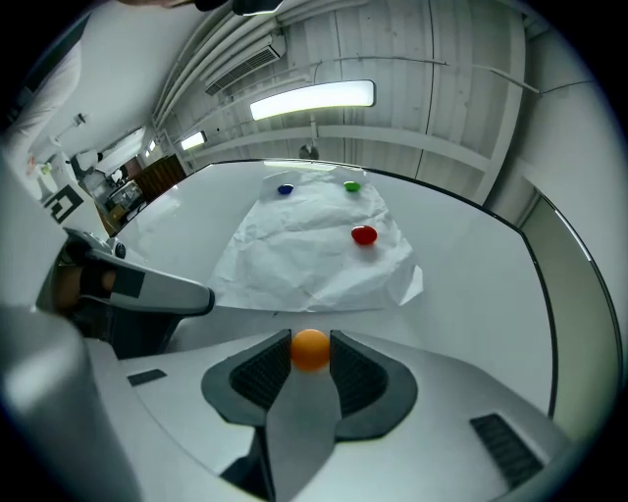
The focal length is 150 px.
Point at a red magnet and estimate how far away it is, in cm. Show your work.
Location: (363, 235)
Endpoints: (351, 236), (377, 236)
Apparent span = 377 - 351 = 26 px
True span ≈ 3.0 cm
Distance from the camera = focal length * true span / apparent span = 150 * 3.0 / 26 = 17.3 cm
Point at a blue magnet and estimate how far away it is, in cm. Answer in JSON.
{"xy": [286, 189], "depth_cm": 25.8}
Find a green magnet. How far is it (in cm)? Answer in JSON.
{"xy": [351, 185], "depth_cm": 24.7}
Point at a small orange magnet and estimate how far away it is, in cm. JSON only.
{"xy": [309, 351], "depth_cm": 9.6}
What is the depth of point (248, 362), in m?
0.060
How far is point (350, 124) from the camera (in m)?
1.112
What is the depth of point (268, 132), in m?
1.382
